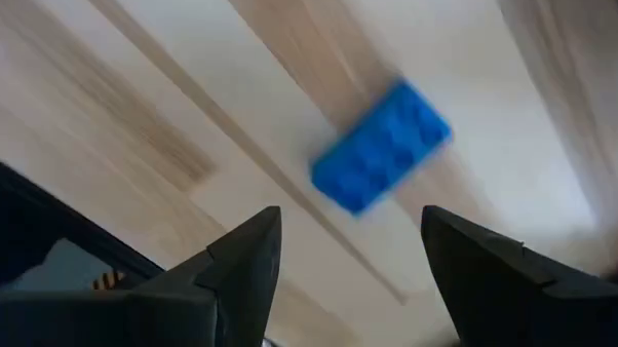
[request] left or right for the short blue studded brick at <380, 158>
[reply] right
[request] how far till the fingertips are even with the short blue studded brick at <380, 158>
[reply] 5.7 cm
